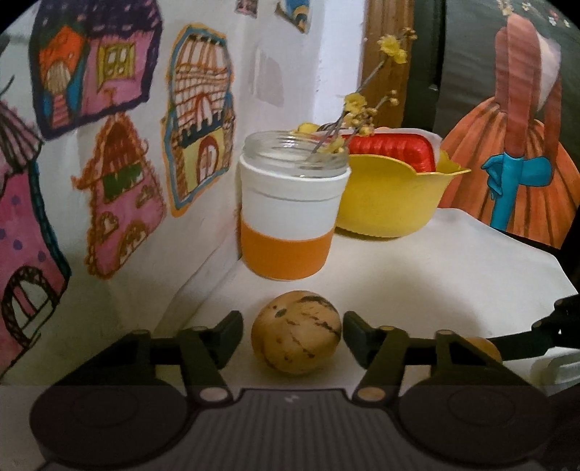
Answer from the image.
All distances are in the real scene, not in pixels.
The point at x=149, y=172 and the point at x=158, y=300 are 6.5 cm apart.
The distance from the camera to the point at x=158, y=300 is 12.6 cm.
The nearer to the camera, of the point at x=261, y=59 and the point at x=260, y=341, is the point at x=260, y=341.
The point at x=346, y=252 appears at a camera distance of 26.9 cm.
Measured from the camera, the point at x=241, y=289 is 20.7 cm away.
In this image, the depth of the point at x=149, y=172 is roughly 10.0 cm.
